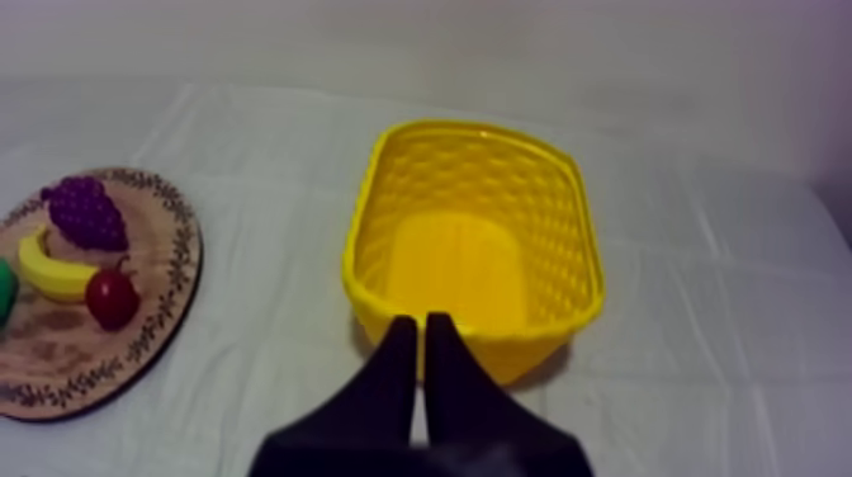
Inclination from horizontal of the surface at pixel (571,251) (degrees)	77
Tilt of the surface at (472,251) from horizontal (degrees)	1
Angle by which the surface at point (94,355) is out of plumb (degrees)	80
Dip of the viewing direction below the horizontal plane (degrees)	48
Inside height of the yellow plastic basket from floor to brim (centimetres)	10.6
